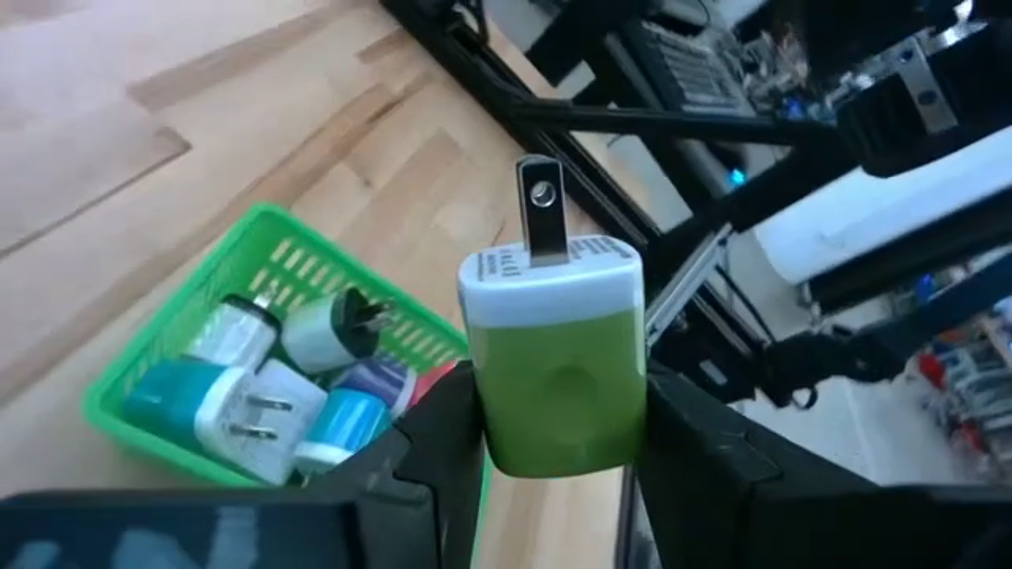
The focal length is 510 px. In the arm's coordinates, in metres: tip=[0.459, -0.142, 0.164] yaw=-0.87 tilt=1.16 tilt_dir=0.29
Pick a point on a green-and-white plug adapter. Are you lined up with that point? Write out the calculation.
Green-and-white plug adapter: at (554, 356)
Going straight down, the gripper lands at: (252, 525)
Gap right in the image ≈ -0.022 m (measured parallel to the ground, though from here the point appears right of the landing spot)
Gap up in the image ≈ -0.012 m (measured parallel to the ground, though from here the point appears above the landing spot)
Image right, in the arm's axes = (cos(yaw), sin(yaw)) = (cos(-0.87), sin(-0.87)) = (0.645, -0.764)
Image up, in the arm's axes = (-sin(yaw), cos(yaw)) = (0.764, 0.645)
Move = gap right × image right + gap up × image up = -0.022 × (0.645, -0.764) + (-0.012) × (0.764, 0.645) = (-0.023, 0.009) m
Target = tip + move = (0.459, -0.142) + (-0.023, 0.009) = (0.436, -0.133) m
Length of the move = √((-0.023)² + 0.009²) = 0.025 m
Lined up (within 0.02 m)? 0.025 ≥ 0.02, so no
